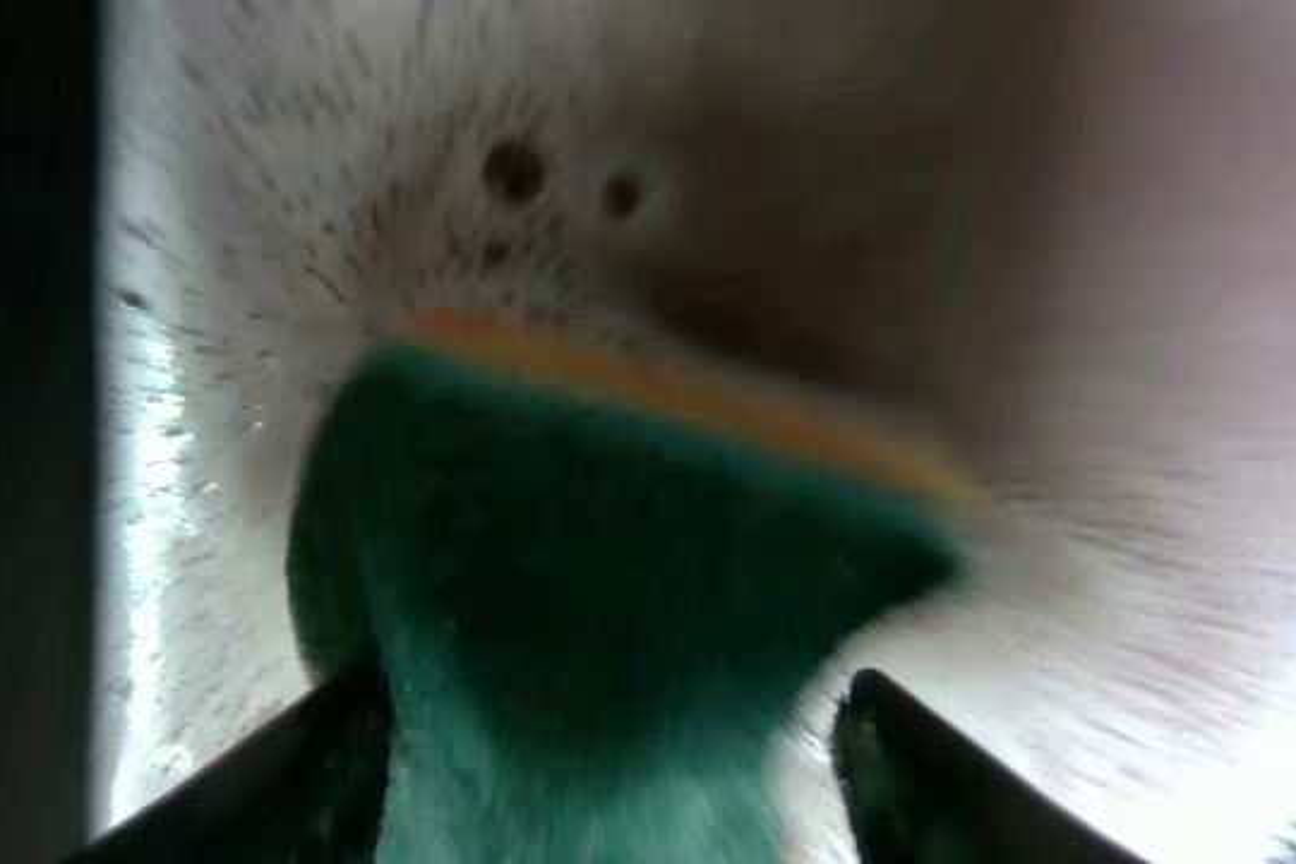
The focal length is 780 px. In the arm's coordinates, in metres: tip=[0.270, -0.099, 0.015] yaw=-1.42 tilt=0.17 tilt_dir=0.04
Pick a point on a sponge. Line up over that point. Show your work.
Sponge: pixel (586, 577)
Where the gripper would land: (604, 709)
Offset right in the image ≈ -0.002 m
Offset up in the image ≈ 0.019 m
Image right, in the arm's axes = (cos(yaw), sin(yaw)) = (cos(-1.42), sin(-1.42)) = (0.150, -0.989)
Image up, in the arm's axes = (-sin(yaw), cos(yaw)) = (0.989, 0.150)
Move = offset right * image right + offset up * image up = -0.002 * (0.150, -0.989) + 0.019 * (0.989, 0.150) = (0.018, 0.005) m
Target = tip + move = (0.270, -0.099) + (0.018, 0.005) = (0.288, -0.094) m
Distance to move = sqrt(0.018^2 + 0.005^2) = 0.019 m
Lined up to begin with (within 0.02 m)? 0.019 < 0.02, so yes
